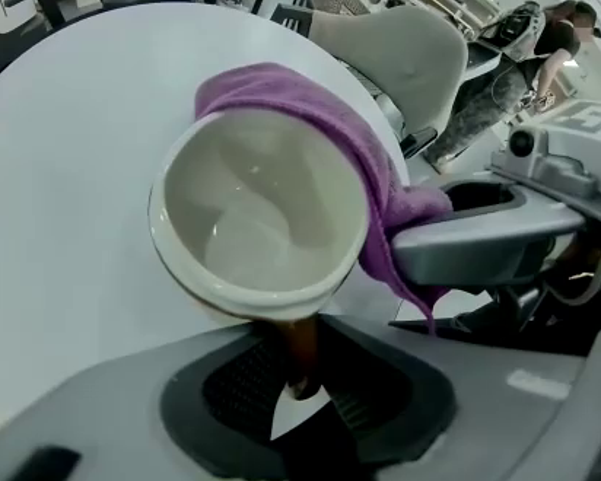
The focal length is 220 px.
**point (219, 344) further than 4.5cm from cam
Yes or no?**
Yes.

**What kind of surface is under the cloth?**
A round white tabletop

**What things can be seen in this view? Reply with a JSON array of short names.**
["mug", "cloth", "table", "chair", "person", "robot gripper"]

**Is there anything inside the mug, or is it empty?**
The mug looks empty.

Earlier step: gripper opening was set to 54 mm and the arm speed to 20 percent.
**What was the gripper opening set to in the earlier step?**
54 mm

